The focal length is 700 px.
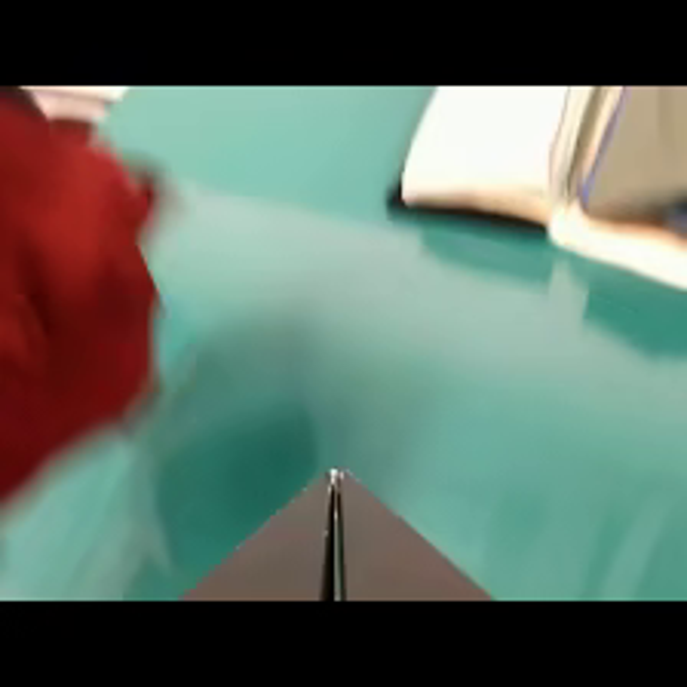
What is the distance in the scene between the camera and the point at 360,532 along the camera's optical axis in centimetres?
13.1

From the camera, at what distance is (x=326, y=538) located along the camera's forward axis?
139 mm

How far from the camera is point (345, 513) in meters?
0.142

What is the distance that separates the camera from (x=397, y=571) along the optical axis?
0.370ft

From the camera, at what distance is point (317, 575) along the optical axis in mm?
129

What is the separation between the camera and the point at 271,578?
0.367 feet

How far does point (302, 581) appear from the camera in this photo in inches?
4.52

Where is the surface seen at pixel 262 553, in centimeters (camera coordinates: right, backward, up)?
(-0.6, -12.1, -3.0)

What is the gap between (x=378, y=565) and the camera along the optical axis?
116 mm

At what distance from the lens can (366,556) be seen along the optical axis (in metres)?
0.121
